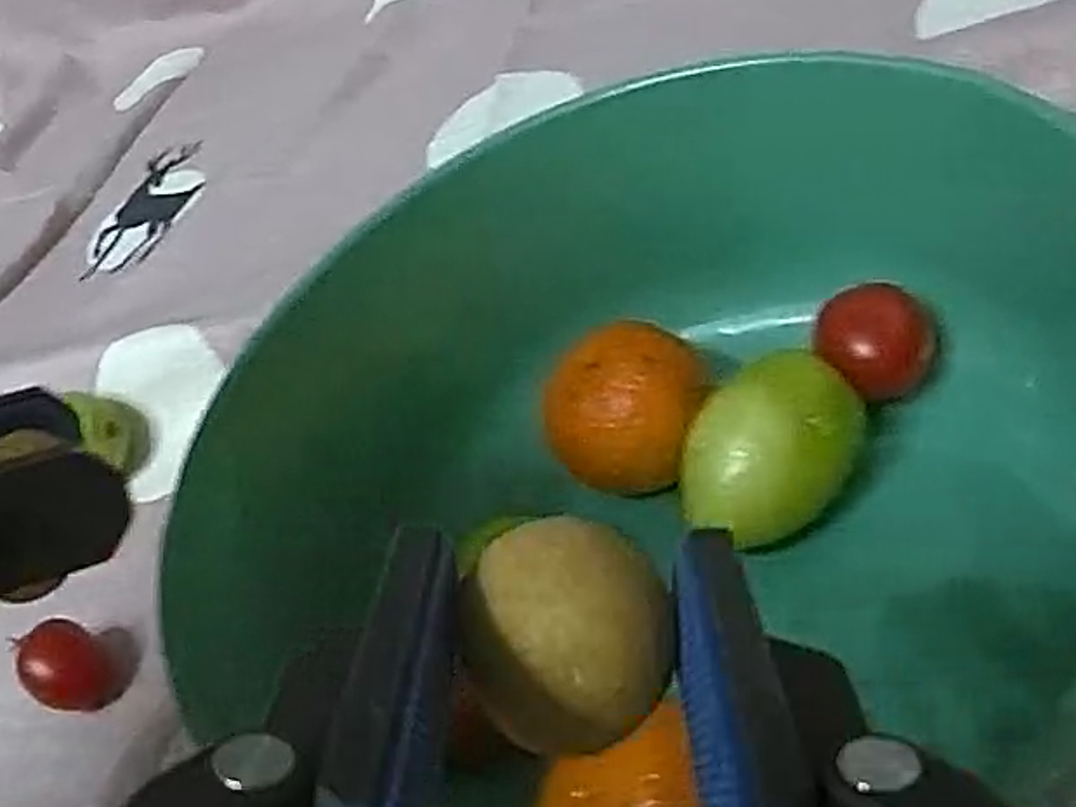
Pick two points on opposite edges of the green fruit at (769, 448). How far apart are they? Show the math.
Physical size ≈ 3.7 cm
Endpoints: (698, 413), (844, 486)
Size in the image = sqrt((844 - 698)^2 + (486 - 413)^2) = 163 px
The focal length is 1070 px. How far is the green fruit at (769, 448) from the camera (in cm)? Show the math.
Distance from the camera = focal length * physical size / size in the image = 1070 * 3.7 / 163 = 24.3 cm
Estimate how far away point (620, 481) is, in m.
0.253
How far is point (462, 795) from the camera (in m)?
0.209
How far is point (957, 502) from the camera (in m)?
0.230
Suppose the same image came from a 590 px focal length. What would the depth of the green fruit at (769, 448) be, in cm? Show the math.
Distance from the camera = focal length * physical size / size in the image = 590 * 3.7 / 163 = 13.4 cm
